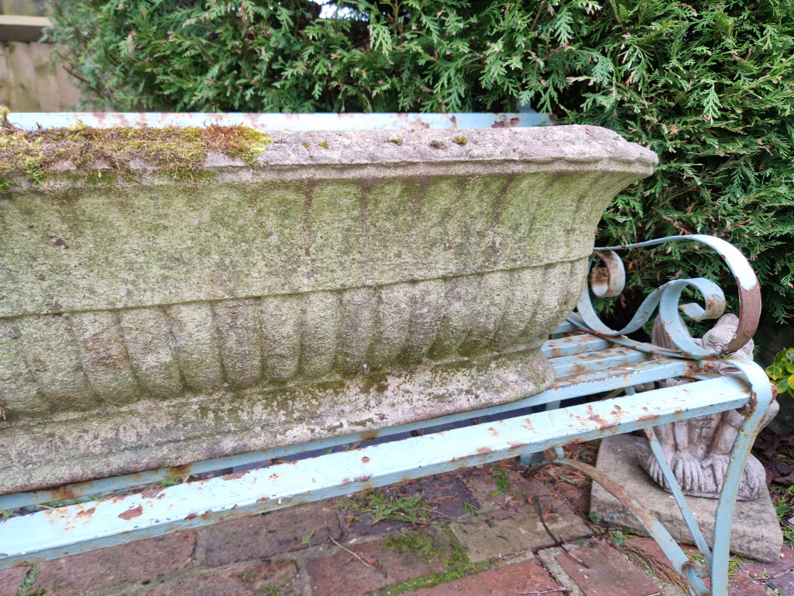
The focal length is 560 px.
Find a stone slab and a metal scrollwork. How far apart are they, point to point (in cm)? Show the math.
Stone slab: at (663, 505), depth ≈ 99.4 cm
Metal scrollwork: at (671, 299), depth ≈ 93.9 cm
Gap in the image plane ≈ 36.5 cm
Depth gap = 99.4 − 93.9 = 5.5 cm
Straight-line distance = √(gap in the image plane² + depth gap²) = √(36.5² + 5.5²) = 36.9 cm
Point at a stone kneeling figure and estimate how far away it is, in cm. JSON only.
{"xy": [706, 431], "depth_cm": 105.6}
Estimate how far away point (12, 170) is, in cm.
52.2
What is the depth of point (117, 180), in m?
0.554
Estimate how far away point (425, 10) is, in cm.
105.1
